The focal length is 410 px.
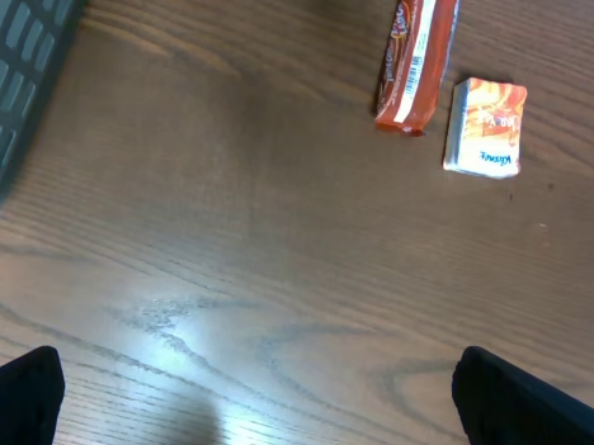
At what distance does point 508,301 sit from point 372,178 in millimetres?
166

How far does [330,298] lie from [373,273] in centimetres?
4.3

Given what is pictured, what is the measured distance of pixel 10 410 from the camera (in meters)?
0.072

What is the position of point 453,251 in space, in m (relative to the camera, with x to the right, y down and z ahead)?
(0.137, 0.026, 0.376)

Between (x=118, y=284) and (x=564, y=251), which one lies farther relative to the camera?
(x=564, y=251)

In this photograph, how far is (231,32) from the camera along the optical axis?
0.339 metres

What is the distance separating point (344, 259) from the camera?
35.8 cm

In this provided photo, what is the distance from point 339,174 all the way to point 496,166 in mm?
125

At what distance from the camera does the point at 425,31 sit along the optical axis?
0.335m

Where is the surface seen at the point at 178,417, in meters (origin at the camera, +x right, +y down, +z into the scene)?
(-0.099, 0.163, 0.333)

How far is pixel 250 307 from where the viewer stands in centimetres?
34.3

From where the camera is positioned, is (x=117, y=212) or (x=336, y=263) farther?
(x=336, y=263)

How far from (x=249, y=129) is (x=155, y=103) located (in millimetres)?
80

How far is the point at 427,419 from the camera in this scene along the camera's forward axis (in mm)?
372

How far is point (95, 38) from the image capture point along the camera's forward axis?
0.319 meters

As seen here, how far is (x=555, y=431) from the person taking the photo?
0.222 feet

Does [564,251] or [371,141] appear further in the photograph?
[564,251]

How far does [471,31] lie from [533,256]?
0.210 meters

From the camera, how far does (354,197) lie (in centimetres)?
35.9

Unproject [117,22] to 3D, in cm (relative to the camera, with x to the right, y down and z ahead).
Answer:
(-14.6, -16.4, 32.2)

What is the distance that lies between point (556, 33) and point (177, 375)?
45.3cm
